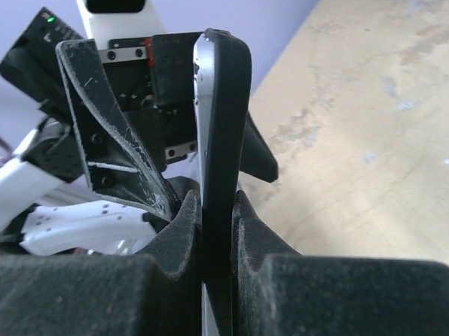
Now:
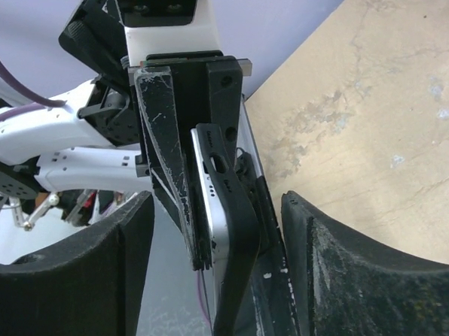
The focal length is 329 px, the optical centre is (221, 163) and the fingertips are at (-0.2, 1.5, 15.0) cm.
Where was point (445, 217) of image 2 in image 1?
[425, 200]
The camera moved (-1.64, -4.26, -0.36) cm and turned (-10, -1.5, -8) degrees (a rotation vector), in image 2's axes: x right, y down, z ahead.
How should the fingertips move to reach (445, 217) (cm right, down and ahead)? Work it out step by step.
In image 1: (425, 200)
Lens distortion: small
Corrected for the turn = (425, 200) rotated by (10, 1.5, 8) degrees = (431, 171)
Parallax in y = 171 - 217 = -46 px
Pixels from centre = 171 - 163 = 8 px
Depth = (focal length * move down - pixels from centre * move ahead) / parallax = (329 * (-4.26) - 8 * (-0.36)) / (-46) = (-1401.54 - (-2.88)) / (-46) = -1398.66 / (-46) = 30.4 cm
Right of the camera ≈ 21.0 cm
Down from the camera ≈ 5.1 cm
From the fingertips = (right, down, depth) - fingertips = (21.0, 5.1, 30.4) - (-0.2, 1.5, 15.0) = (21.2, 3.6, 15.4) cm
Would the fingertips close on that exact spot? no
